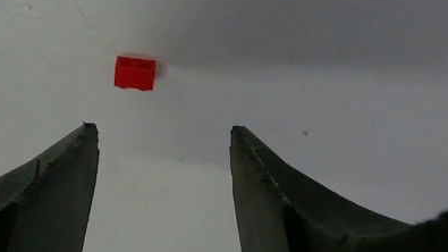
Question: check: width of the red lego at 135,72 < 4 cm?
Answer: yes

